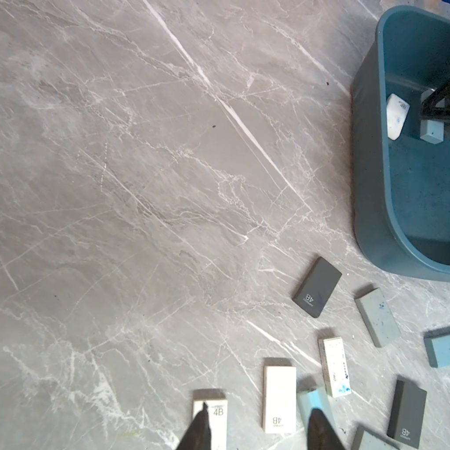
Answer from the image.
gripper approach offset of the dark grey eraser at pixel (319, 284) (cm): 15
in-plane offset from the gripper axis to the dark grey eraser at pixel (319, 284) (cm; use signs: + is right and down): 5, 4
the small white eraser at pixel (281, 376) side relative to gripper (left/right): right
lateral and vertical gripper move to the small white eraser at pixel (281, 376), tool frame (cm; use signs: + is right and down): 2, 9
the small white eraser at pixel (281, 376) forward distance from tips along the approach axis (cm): 10
